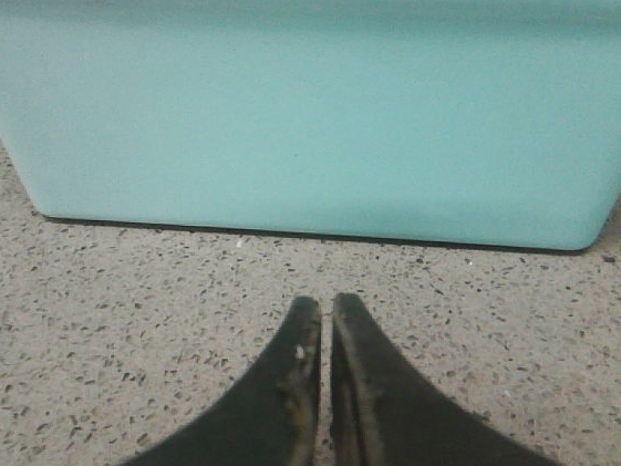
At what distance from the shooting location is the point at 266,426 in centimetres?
6.6

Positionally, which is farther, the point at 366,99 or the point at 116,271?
the point at 116,271

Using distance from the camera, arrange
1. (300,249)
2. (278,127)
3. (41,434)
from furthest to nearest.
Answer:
(300,249) → (278,127) → (41,434)

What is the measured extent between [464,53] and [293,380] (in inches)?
4.51

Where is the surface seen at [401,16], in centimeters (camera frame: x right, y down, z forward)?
(2.5, -6.0, 14.9)

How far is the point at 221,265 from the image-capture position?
197mm

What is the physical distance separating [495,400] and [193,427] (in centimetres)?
11.4

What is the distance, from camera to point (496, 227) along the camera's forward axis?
0.641 feet

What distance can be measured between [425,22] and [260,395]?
0.117 m

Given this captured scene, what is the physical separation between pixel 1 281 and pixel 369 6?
0.493ft

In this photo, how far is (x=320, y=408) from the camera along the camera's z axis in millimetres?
97

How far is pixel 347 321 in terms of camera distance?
98 mm

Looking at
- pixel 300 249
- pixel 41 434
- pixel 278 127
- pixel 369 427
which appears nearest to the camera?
pixel 369 427

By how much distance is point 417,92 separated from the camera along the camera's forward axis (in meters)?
0.164

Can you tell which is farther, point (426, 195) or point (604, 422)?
point (426, 195)

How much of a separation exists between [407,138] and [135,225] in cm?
11.0

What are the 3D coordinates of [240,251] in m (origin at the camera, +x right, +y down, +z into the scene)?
(-0.026, 0.007, 0.203)

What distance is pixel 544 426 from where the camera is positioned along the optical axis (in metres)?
0.150

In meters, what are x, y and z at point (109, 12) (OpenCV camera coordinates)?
(-0.059, -0.065, 0.160)

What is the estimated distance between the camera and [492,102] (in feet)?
0.535

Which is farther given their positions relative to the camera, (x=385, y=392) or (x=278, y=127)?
(x=278, y=127)

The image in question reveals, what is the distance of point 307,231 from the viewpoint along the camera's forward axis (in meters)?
0.206

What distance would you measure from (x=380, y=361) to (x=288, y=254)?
0.120 metres
